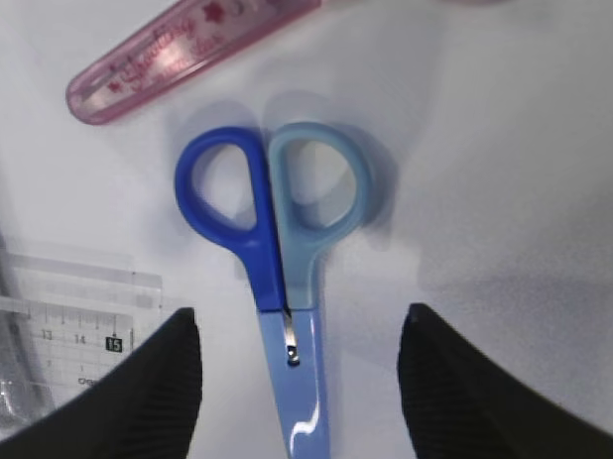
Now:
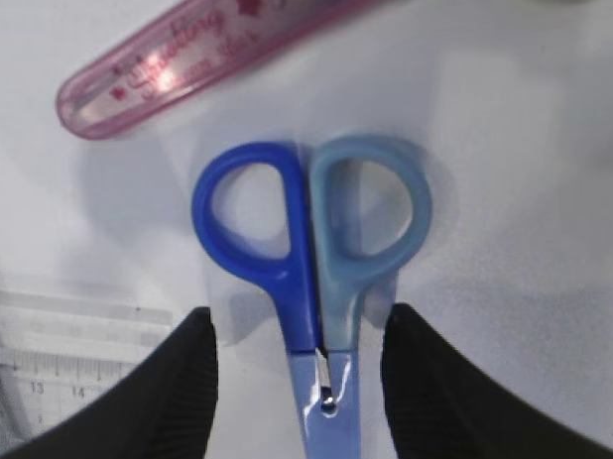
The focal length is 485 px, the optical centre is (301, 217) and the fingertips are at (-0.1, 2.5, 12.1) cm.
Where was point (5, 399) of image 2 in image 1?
[21, 344]
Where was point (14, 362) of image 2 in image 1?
[29, 312]
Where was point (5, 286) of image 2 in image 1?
[23, 251]
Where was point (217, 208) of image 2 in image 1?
[197, 184]
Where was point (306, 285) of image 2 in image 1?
[271, 251]
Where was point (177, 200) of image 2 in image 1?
[161, 177]
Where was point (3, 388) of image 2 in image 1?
[19, 334]
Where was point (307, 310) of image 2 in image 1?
[272, 273]
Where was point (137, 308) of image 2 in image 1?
[132, 273]
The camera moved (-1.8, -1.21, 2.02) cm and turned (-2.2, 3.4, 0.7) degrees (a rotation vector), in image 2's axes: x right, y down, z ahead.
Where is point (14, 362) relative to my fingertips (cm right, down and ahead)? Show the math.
Match in image 1: (29, 312)
Lens distortion: small
With the camera's turn undone = (29, 312) rotated by (2.2, -3.4, -0.7) degrees = (-7, 299)
Parallax in y = 299 - 362 = -63 px
Pixels from centre = 299 - 217 = 82 px
Depth = (focal length * move down - pixels from centre * move ahead) / parallax = (485 * (-1.21) - 82 * 2.02) / (-63) = (-586.85 - 165.64) / (-63) = -752.49 / (-63) = 11.9 cm
Right of the camera = (x - centre x) * depth / focal length = (14 - 301) * 11.9 / 485 = -7.0 cm
Down from the camera = (y - centre y) * depth / focal length = (362 - 217) * 11.9 / 485 = 3.6 cm
From the fingertips = (right, down, depth) - fingertips = (-7.0, 3.6, 11.9) - (-0.1, 2.5, 12.1) = (-6.9, 1.1, -0.2) cm
Would closing now pinch that exact spot? no
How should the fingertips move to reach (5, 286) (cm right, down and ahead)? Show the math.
Match in image 1: (23, 251)
Lens distortion: small
With the camera's turn undone = (23, 251) rotated by (2.2, -3.4, -0.7) degrees = (-16, 237)
Parallax in y = 237 - 286 = -49 px
Pixels from centre = 237 - 217 = 20 px
Depth = (focal length * move down - pixels from centre * move ahead) / parallax = (485 * (-1.21) - 20 * 2.02) / (-49) = (-586.85 - 40.4) / (-49) = -627.25 / (-49) = 12.8 cm
Right of the camera = (x - centre x) * depth / focal length = (5 - 301) * 12.8 / 485 = -7.8 cm
Down from the camera = (y - centre y) * depth / focal length = (286 - 217) * 12.8 / 485 = 1.8 cm
From the fingertips = (right, down, depth) - fingertips = (-7.8, 1.8, 12.8) - (-0.1, 2.5, 12.1) = (-7.7, -0.7, 0.7) cm
Would closing now pinch that exact spot? no
